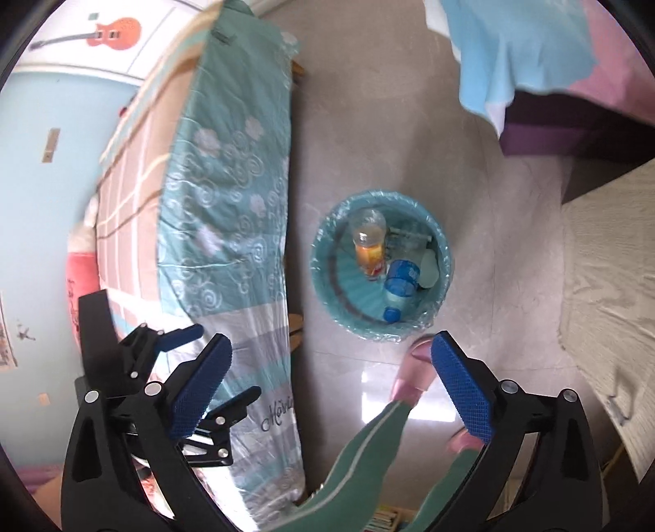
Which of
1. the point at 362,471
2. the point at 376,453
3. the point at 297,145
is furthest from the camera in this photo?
the point at 297,145

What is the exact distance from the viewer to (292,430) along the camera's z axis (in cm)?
64.7

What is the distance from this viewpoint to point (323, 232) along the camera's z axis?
42.6cm

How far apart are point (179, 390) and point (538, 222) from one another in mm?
668

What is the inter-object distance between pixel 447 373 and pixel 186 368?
102mm

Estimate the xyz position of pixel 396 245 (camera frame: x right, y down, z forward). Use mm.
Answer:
(154, -52, 579)

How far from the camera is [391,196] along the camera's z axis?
1.193ft

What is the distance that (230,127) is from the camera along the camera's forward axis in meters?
0.47

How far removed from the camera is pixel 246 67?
47.2cm

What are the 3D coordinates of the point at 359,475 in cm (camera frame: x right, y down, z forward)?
(4.3, 32.2, 28.8)

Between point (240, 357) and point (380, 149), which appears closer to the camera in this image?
point (240, 357)

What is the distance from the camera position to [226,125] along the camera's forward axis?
46.2 cm

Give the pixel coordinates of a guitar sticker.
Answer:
[110, 30]

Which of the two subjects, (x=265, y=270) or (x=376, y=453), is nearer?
(x=376, y=453)

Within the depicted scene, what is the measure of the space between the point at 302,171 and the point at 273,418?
2.427ft

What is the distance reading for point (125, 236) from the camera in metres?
0.56

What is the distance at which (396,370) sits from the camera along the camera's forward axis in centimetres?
64.2

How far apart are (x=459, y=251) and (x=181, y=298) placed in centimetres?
61.2
